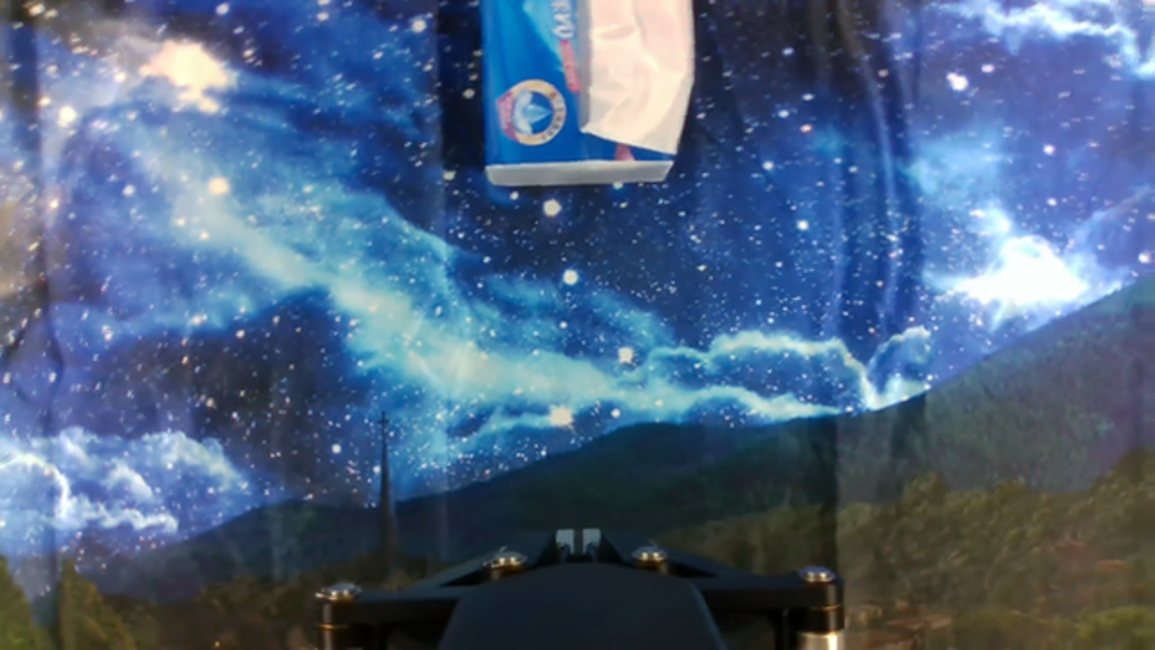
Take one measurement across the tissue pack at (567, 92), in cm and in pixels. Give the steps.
Actual span ≈ 9.9 cm
Endpoints: (484, 92), (688, 92)
Span in pixels = 688 - 484 = 204 px
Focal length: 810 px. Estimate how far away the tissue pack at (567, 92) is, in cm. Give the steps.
Distance = focal length * actual span / span in pixels = 810 * 9.9 / 204 = 39.3 cm
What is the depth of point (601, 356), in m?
0.443
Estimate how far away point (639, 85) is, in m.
0.390
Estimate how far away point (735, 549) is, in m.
0.449
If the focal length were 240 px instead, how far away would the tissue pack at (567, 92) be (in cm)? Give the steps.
Distance = focal length * actual span / span in pixels = 240 * 9.9 / 204 = 11.6 cm
